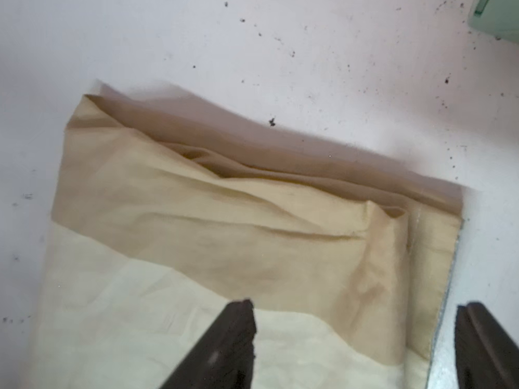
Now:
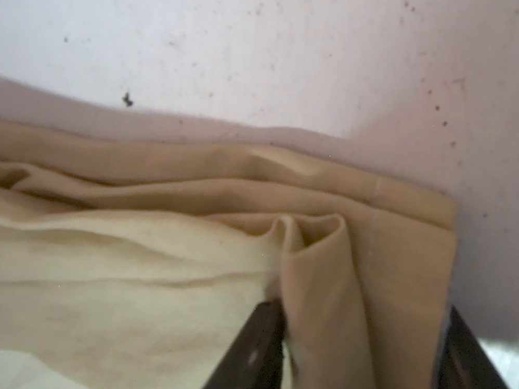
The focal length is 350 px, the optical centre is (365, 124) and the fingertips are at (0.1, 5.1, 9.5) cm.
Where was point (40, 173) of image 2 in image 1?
[216, 155]
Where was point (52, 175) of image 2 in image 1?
[224, 158]
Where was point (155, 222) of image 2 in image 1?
[294, 188]
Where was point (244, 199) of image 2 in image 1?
[345, 191]
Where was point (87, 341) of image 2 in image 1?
[219, 263]
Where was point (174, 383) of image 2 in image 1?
[271, 298]
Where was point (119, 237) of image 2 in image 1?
[266, 200]
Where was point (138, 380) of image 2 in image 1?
[248, 293]
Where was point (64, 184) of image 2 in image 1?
[233, 163]
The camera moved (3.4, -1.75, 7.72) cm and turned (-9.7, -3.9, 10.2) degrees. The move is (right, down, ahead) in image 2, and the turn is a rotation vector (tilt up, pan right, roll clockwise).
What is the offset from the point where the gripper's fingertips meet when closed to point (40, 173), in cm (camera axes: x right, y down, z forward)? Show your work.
Match in image 1: (216, 155)
Lens distortion: small
With the camera's turn undone = (216, 155) rotated by (9.7, 3.9, -10.2) degrees = (247, 119)
Shift in x = 247 − 40 = 207 px
Pixels from centre = 247 − 365 = -118 px
Depth = (focal length × move right − pixels from centre × move ahead) / shift = (350 × 3.4 − (-118) × 7.72) / 207 = (1190 − (-910.96)) / 207 = 2100.96 / 207 = 10.1 cm
Right of the camera = (x − centre x) × depth / focal length = (40 − 365) × 10.1 / 350 = -9.4 cm
Down from the camera = (y − centre y) × depth / focal length = (173 − 124) × 10.1 / 350 = 1.4 cm
From the fingertips = (right, down, depth) − fingertips = (-9.4, 1.4, 10.1) − (0.1, 5.1, 9.5) = (-9.5, -3.7, 0.6) cm
Would closing now pinch that exact spot? no
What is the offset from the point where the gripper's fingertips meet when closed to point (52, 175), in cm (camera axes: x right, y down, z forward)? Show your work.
Match in image 1: (224, 158)
Lens distortion: small
With the camera's turn undone = (224, 158) rotated by (9.7, 3.9, -10.2) degrees = (255, 120)
Shift in x = 255 − 52 = 203 px
Pixels from centre = 255 − 365 = -110 px
Depth = (focal length × move right − pixels from centre × move ahead) / shift = (350 × 3.4 − (-110) × 7.72) / 203 = (1190 − (-849.2)) / 203 = 2039.2 / 203 = 10.0 cm
Right of the camera = (x − centre x) × depth / focal length = (52 − 365) × 10.0 / 350 = -8.9 cm
Down from the camera = (y − centre y) × depth / focal length = (175 − 124) × 10.0 / 350 = 1.5 cm
From the fingertips = (right, down, depth) − fingertips = (-8.9, 1.5, 10.0) − (0.1, 5.1, 9.5) = (-9.0, -3.6, 0.5) cm
Would closing now pinch that exact spot? no
